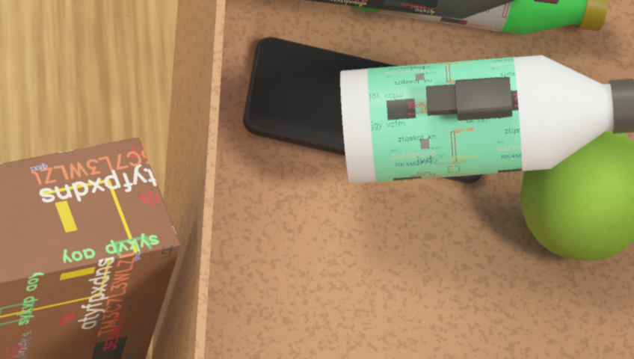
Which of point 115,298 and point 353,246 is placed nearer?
point 115,298

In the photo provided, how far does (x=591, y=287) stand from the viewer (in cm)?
146.3

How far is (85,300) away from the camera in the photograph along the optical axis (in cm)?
123.9

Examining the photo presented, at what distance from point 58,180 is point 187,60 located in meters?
0.20

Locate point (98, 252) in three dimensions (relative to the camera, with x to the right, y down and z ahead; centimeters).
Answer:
(-10.5, 3.5, 121.3)

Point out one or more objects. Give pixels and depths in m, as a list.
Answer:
- bottle (474, 146): 1.383 m

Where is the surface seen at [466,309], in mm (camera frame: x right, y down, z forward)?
(85, 74, 1437)

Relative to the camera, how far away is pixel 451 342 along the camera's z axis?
1.42m

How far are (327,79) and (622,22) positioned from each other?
206mm

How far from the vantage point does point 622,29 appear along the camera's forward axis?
1.58 metres

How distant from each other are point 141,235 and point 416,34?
0.37 metres

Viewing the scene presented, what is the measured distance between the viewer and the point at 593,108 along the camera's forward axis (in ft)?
4.56

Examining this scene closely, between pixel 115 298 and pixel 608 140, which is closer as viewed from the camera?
pixel 115 298

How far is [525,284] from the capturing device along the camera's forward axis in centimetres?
145.5

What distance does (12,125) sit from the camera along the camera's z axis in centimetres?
144.5

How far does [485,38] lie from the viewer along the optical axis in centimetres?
155.0

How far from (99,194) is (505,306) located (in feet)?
1.01
